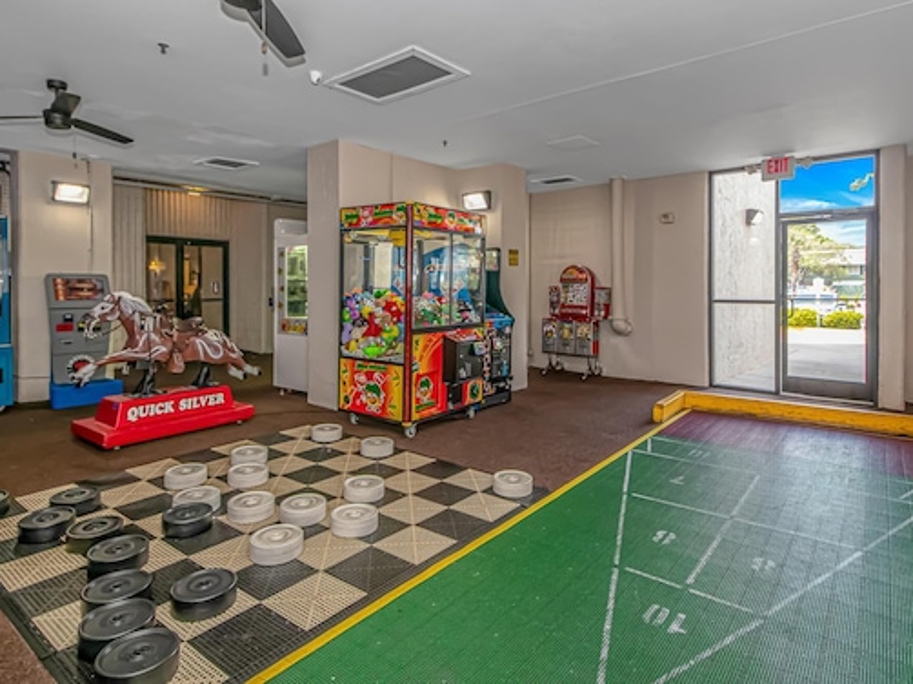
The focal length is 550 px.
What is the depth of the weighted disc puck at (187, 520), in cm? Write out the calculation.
Opposite edges: (161, 523), (213, 517)
True size ≈ 30.0 cm
Apparent size = sqrt((213 - 161)^2 + (523 - 517)^2) = 52 px
Distance = focal length * true size / apparent size = 550 * 30.0 / 52 = 317.3 cm
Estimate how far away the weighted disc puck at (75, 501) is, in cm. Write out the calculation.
Opposite edges: (50, 497), (100, 506)
True size ≈ 32.3 cm
Apparent size = sqrt((100 - 50)^2 + (506 - 497)^2) = 51 px
Distance = focal length * true size / apparent size = 550 * 32.3 / 51 = 348.3 cm
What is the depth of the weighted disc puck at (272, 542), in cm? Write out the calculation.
Opposite edges: (248, 545), (303, 545)
True size ≈ 28.9 cm
Apparent size = 303 - 248 = 55 px
Distance = focal length * true size / apparent size = 550 * 28.9 / 55 = 289.0 cm
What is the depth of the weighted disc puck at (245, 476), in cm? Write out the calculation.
Opposite edges: (226, 477), (269, 474)
True size ≈ 29.7 cm
Apparent size = sqrt((269 - 226)^2 + (477 - 474)^2) = 43 px
Distance = focal length * true size / apparent size = 550 * 29.7 / 43 = 379.9 cm
